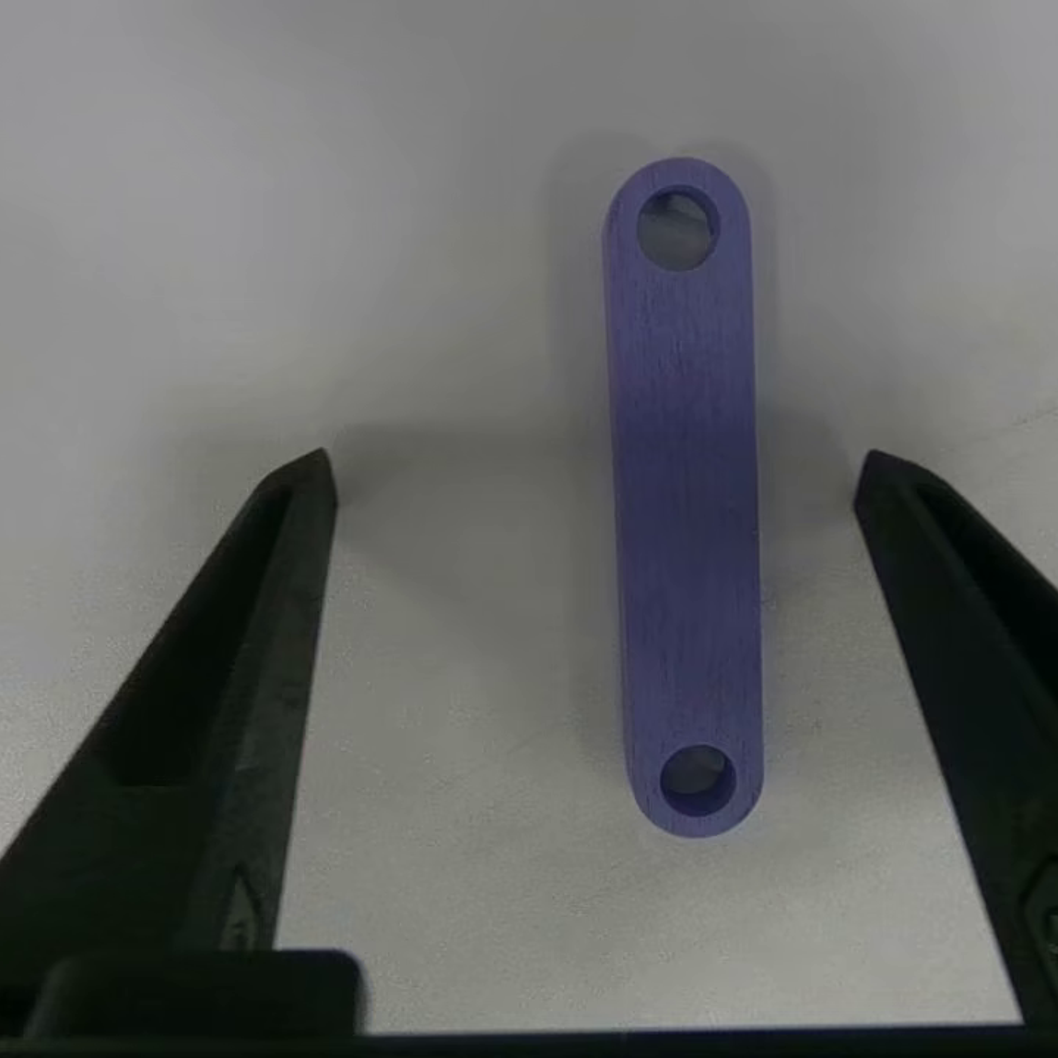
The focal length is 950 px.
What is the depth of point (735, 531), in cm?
11.9
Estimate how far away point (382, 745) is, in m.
0.133
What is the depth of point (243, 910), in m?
0.079
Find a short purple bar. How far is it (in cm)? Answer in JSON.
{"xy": [686, 501], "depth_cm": 11.9}
